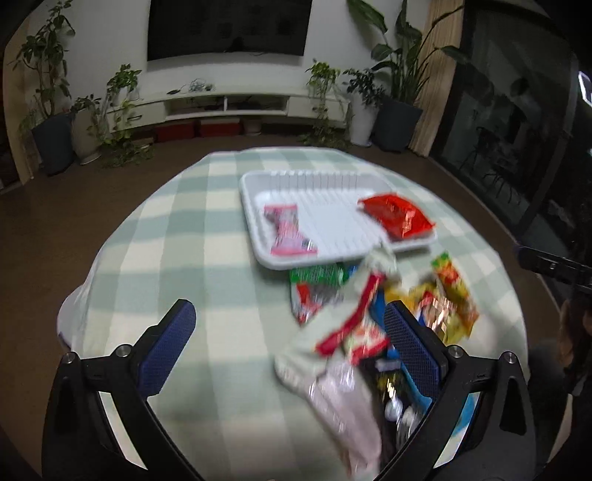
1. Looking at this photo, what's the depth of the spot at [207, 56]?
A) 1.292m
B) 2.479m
A) 1.292m
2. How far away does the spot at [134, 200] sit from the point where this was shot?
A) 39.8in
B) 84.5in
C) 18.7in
A) 39.8in
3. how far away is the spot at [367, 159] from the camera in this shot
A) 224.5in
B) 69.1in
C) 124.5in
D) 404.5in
B) 69.1in
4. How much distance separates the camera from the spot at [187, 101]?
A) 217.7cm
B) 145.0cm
B) 145.0cm
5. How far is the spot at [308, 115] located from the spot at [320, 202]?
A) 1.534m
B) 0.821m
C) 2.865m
A) 1.534m
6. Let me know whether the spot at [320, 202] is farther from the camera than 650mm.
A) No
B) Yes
A) No
